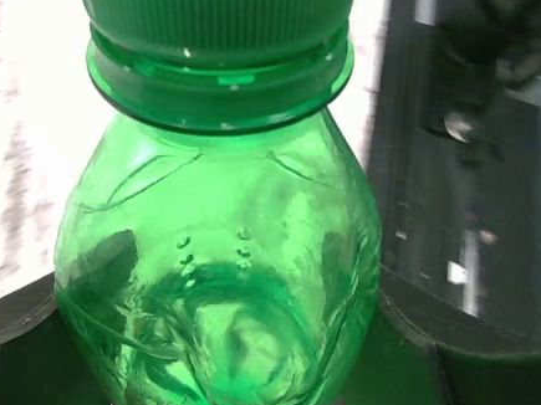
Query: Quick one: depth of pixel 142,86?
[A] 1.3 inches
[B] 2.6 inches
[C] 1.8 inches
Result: B
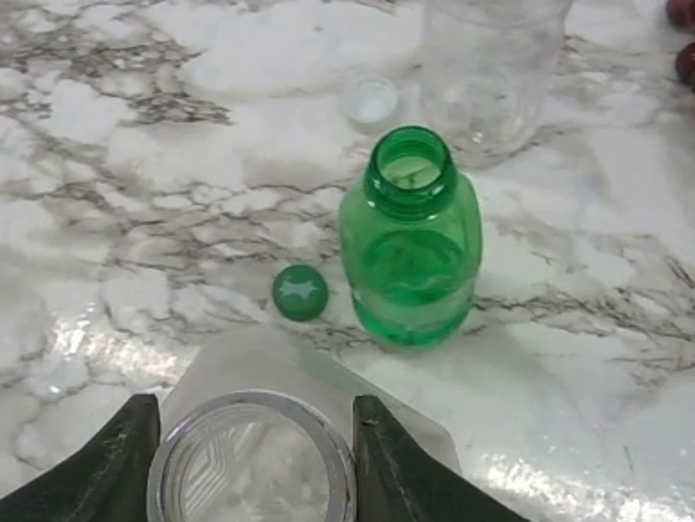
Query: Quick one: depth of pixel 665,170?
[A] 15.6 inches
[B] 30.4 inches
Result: A
